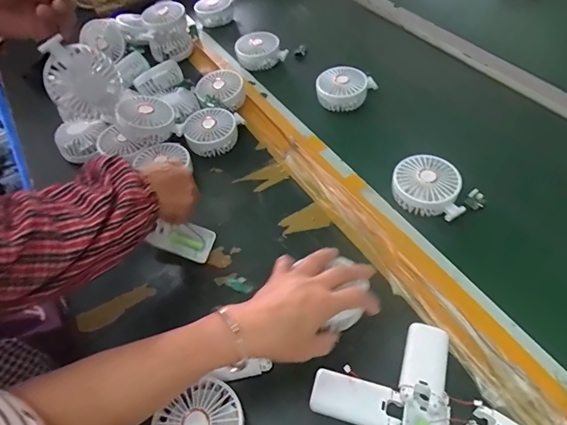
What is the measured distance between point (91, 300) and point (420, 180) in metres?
0.479

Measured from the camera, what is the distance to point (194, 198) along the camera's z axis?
49.7cm

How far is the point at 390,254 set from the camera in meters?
0.511

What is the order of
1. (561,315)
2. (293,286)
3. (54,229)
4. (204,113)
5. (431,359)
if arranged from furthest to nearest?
(204,113) > (561,315) > (431,359) > (293,286) > (54,229)

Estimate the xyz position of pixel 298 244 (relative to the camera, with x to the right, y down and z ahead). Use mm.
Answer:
(21, 46, 566)

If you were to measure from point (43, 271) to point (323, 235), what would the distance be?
1.176 feet

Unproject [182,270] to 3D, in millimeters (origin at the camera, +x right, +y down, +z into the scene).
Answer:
(-141, 82, 549)

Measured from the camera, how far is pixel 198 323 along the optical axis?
0.351 meters

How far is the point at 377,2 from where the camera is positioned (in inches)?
36.58

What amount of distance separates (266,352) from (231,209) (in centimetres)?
29.3

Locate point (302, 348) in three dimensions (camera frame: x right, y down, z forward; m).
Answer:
(0.017, 0.124, 0.356)

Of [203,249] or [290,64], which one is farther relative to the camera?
[290,64]

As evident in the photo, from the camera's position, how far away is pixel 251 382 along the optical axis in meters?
0.443

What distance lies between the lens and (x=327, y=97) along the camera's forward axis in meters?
0.697

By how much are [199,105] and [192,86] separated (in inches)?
1.43

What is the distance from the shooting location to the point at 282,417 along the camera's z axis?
16.46 inches

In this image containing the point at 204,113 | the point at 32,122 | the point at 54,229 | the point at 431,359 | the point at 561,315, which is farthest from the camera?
the point at 32,122

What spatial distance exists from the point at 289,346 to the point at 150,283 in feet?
0.886

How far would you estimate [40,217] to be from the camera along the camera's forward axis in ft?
1.008

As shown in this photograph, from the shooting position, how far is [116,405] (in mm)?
316

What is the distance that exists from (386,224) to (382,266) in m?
0.058

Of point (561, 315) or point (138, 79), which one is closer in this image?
point (561, 315)

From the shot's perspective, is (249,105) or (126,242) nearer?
(126,242)
